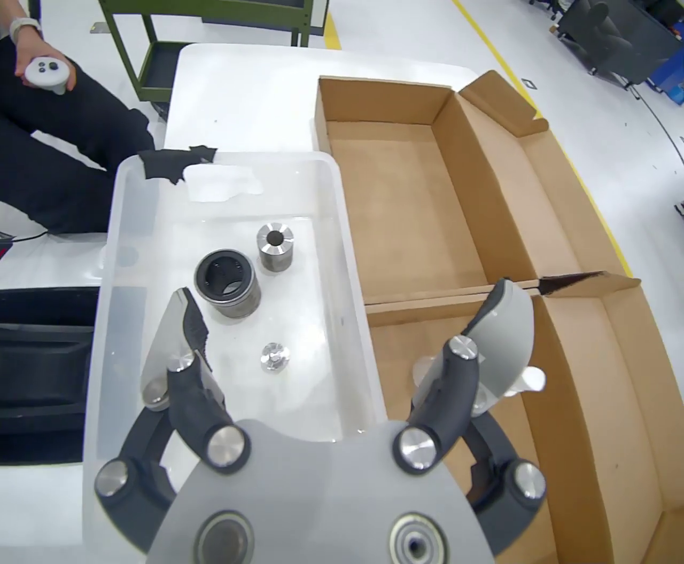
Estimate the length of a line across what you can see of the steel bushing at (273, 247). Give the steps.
True span ≈ 3.5 cm
Endpoints: (258, 247), (293, 247)
Span in the image = 293 − 258 = 35 px
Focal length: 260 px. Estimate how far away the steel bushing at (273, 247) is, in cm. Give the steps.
Depth = focal length × true span / span in the image = 260 × 3.5 / 35 = 26.0 cm
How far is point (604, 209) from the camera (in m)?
1.345
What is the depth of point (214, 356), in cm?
26.2
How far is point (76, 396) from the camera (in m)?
0.481
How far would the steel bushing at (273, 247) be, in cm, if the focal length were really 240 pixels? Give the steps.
Depth = focal length × true span / span in the image = 240 × 3.5 / 35 = 24.0 cm
